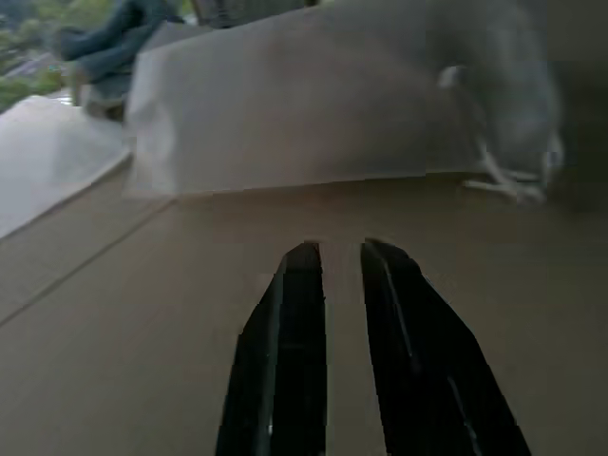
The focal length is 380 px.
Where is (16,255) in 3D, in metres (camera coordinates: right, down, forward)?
(-0.200, 0.016, 0.256)

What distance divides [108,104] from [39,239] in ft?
0.389

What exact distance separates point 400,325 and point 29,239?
295mm

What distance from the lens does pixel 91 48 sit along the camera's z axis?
11.44 inches

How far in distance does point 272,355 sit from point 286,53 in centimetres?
16.0

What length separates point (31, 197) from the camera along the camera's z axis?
0.286 meters

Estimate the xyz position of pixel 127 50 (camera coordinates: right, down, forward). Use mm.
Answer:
(-140, -144, 293)

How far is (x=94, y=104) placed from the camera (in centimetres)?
29.6

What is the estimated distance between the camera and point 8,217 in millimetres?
279

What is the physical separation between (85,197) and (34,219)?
0.129ft

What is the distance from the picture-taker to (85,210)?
28.4 cm

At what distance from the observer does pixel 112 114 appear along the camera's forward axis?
304 millimetres

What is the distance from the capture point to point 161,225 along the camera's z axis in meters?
0.250

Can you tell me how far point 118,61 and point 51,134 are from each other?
0.078 metres

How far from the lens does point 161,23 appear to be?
12.06 inches

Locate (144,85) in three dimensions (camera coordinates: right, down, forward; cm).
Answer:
(-8.7, -8.0, 20.2)

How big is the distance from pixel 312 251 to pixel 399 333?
1.21 inches

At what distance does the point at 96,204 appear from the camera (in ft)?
0.941
